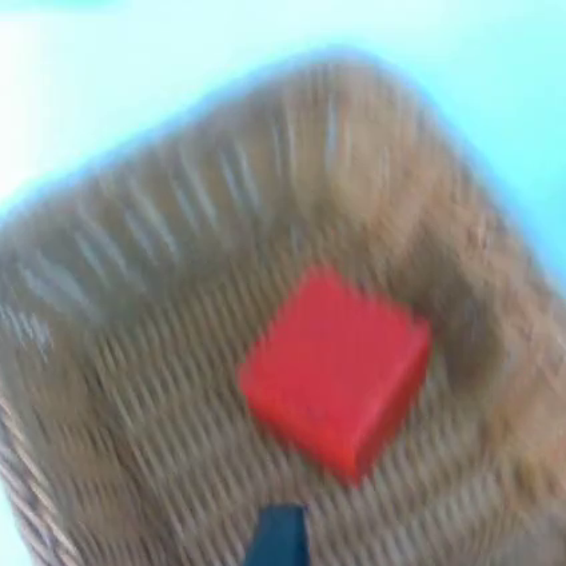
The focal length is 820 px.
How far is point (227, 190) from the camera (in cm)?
34.1
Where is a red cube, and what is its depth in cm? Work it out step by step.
Position in the image: (333, 377)
Edges: (290, 441), (384, 300)
Apparent size = sqrt((384 - 290)**2 + (441 - 300)**2) = 169 px
Real size ~ 6.3 cm
Depth = focal length * real size / apparent size = 820 * 6.3 / 169 = 30.6 cm
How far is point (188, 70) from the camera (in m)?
0.42
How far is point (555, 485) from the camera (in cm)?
29.7
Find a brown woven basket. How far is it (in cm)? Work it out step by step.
Position in the image: (110, 306)
Edges: (308, 60), (310, 541)
Apparent size = sqrt((310 - 308)**2 + (541 - 60)**2) = 481 px
Real size ~ 18.7 cm
Depth = focal length * real size / apparent size = 820 * 18.7 / 481 = 31.9 cm
